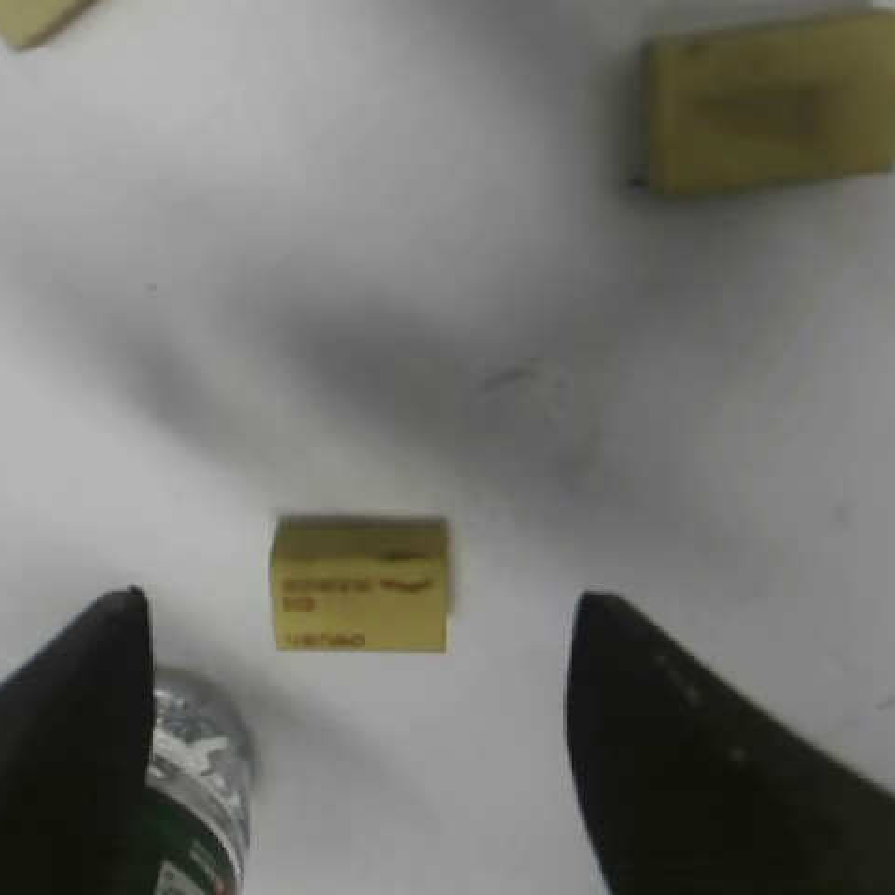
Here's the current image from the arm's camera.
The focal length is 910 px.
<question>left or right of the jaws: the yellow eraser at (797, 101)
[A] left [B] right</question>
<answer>B</answer>
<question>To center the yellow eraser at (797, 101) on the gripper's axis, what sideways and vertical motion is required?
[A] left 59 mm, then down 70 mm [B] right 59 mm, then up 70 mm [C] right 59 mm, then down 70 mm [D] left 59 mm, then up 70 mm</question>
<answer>B</answer>
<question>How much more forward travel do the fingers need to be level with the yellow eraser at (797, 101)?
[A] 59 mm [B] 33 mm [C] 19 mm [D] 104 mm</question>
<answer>B</answer>
